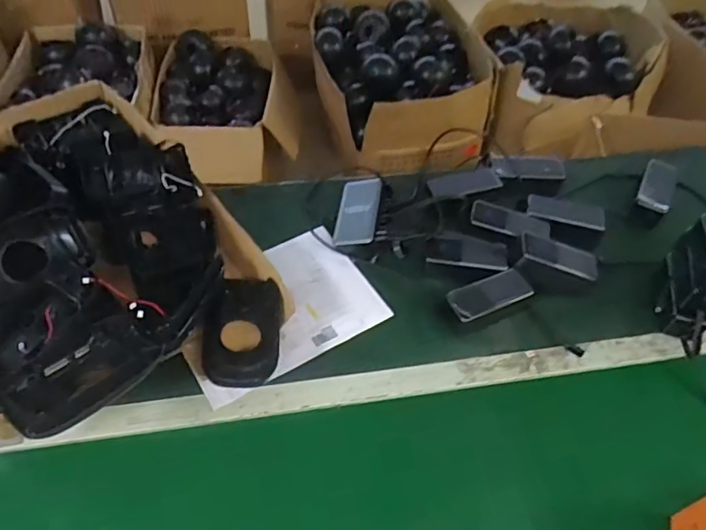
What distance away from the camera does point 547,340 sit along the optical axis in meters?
0.868

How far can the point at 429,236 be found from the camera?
2.924 ft

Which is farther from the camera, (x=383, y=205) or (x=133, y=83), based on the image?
(x=133, y=83)

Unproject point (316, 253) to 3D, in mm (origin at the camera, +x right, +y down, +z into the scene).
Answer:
(-59, -18, 893)

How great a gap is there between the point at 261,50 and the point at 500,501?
1.703 metres

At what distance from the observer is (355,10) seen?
1.946m

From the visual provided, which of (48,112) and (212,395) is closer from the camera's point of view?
(212,395)

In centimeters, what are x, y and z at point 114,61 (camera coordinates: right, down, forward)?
(-72.5, -61.9, 168.7)

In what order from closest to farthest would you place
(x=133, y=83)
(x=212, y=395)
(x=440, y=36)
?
(x=212, y=395) < (x=133, y=83) < (x=440, y=36)

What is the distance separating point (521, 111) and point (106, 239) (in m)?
1.454

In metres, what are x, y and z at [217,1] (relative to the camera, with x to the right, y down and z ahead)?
(-0.492, -0.959, 2.019)

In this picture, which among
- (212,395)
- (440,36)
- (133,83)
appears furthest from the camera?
(440,36)

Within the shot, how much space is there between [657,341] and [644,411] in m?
0.113

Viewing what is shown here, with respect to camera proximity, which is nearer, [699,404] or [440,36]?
[699,404]

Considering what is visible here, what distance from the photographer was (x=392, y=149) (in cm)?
173.6

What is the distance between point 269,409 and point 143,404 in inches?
6.39

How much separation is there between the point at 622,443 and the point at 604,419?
0.043 meters

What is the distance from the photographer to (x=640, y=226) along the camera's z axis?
96.8cm

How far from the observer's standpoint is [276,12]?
7.131 ft

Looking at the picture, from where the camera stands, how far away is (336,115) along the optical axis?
1.814 metres

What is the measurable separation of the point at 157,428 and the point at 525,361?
51.7 cm

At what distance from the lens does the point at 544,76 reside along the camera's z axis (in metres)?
1.864

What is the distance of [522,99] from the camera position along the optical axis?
1789 mm
